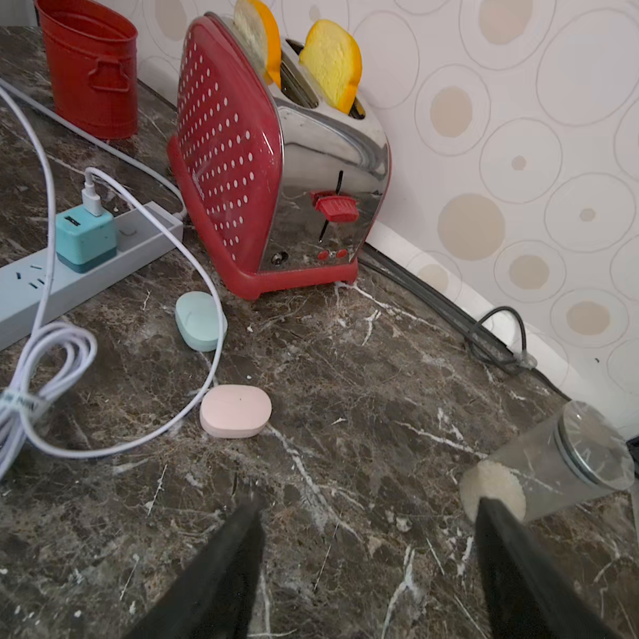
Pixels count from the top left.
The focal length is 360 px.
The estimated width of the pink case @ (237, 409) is 6 centimeters.
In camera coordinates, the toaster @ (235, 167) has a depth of 34 centimeters.
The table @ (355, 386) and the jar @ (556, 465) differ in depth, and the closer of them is the jar.
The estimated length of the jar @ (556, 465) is 16 centimeters.
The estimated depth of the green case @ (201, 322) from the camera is 35 centimeters.
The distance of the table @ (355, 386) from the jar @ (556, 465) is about 21 centimeters.
